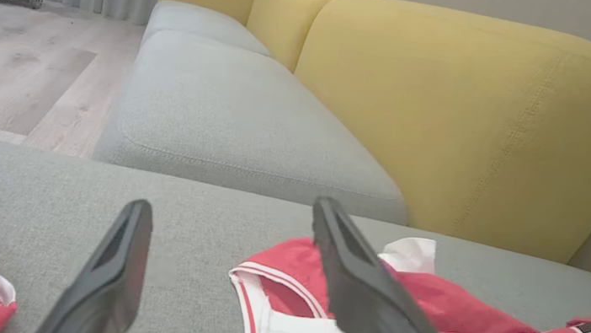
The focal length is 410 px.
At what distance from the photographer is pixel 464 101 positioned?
0.794 m

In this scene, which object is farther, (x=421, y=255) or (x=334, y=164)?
(x=334, y=164)

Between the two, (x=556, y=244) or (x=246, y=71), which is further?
(x=246, y=71)

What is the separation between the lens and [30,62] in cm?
169.0

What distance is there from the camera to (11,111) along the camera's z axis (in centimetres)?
122.7

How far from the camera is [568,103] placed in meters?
0.692

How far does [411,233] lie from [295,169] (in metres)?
0.222

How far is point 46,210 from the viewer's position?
325 millimetres

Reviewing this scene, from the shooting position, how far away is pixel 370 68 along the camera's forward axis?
1.135 m

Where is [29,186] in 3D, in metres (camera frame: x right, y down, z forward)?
(-0.247, 0.018, 0.349)

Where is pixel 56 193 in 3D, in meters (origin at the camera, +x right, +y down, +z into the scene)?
(-0.220, 0.025, 0.352)

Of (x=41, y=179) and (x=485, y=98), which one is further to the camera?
(x=485, y=98)

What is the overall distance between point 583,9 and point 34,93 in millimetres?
1667

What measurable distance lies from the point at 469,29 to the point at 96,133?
1110 millimetres

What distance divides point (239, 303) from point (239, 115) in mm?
519

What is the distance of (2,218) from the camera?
0.972 ft

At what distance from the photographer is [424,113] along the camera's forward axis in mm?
881
